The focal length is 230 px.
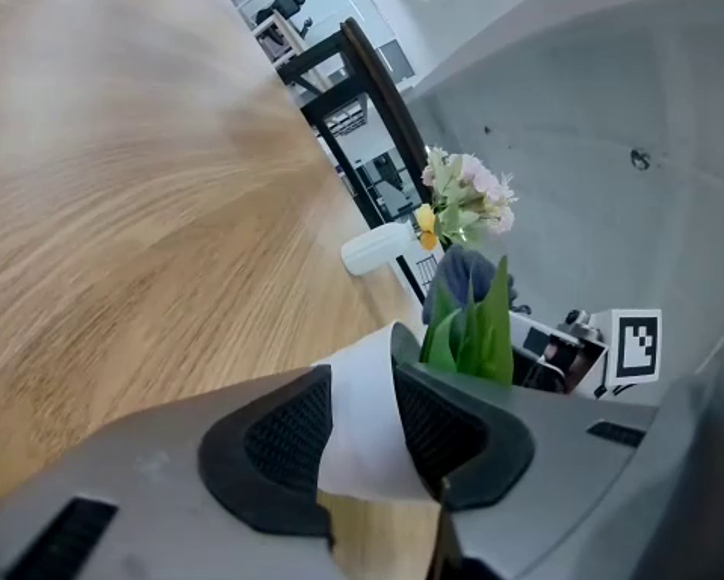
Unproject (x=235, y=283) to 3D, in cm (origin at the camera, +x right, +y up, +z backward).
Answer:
(-9.3, 0.3, -15.6)

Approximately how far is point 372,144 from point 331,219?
6600 millimetres

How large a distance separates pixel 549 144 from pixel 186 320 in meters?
4.094

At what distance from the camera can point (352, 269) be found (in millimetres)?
366

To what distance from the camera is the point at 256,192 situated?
214 millimetres

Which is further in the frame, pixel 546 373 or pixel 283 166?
pixel 283 166

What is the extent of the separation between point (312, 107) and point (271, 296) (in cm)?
61.6

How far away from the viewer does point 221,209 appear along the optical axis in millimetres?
162

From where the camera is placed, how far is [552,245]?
3527 mm

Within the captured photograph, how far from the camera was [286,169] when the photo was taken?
295 mm

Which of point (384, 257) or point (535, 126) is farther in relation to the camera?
point (535, 126)

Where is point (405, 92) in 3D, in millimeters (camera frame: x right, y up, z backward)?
(906, 3827, -3455)

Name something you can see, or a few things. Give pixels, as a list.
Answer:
- white pot [363,420]
- leaves [475,330]

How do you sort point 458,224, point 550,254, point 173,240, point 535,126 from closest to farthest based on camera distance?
point 173,240 → point 458,224 → point 535,126 → point 550,254

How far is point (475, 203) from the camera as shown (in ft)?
1.036

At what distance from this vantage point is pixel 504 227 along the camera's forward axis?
0.324 metres

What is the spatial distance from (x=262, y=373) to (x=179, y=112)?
232mm

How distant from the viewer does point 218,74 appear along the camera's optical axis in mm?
189
